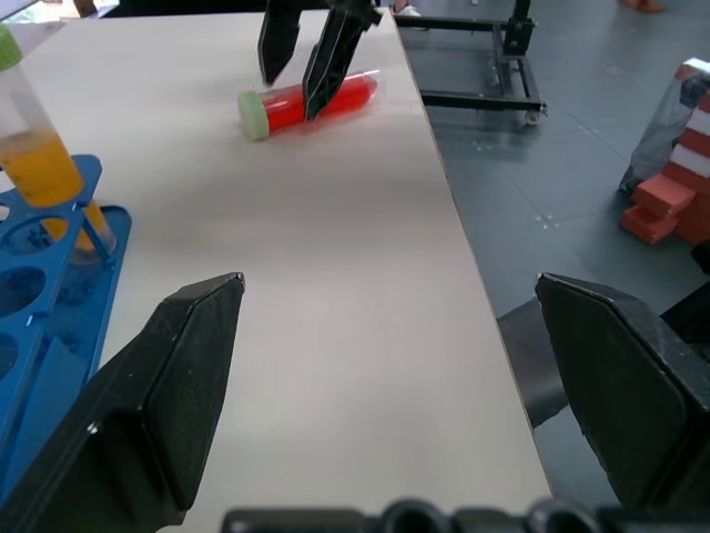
Q: I'm trying to figure out if the point at x=49, y=163 or the point at x=661, y=171 is closer to the camera. Which? Answer in a sentence.
A: From the camera's viewpoint, the closer of the point at x=49, y=163 and the point at x=661, y=171 is the point at x=49, y=163.
Q: I need to know which is nearer the camera, the point at x=655, y=192 or the point at x=314, y=107. Answer in a sentence.
A: Weighing the point at x=655, y=192 against the point at x=314, y=107 for camera distance, the nearer is the point at x=314, y=107.
Q: What's the depth to the point at x=7, y=419? Give it in m. Roughly is fine. Answer in a sentence.
A: Along the camera's viewing axis, the point at x=7, y=419 is 0.14 meters out.
Q: Which one is less deep in the scene, the point at x=636, y=322 or the point at x=433, y=177? Answer in a sentence.
A: Between the point at x=433, y=177 and the point at x=636, y=322, the nearer to the camera turns out to be the point at x=636, y=322.
Q: Could you tell me how far apart the point at x=314, y=107 and the point at x=636, y=322 really are? Give it in m. Roughly is fine. Answer in a sentence.
A: Taking depth into account, the point at x=314, y=107 and the point at x=636, y=322 are 0.28 meters apart.
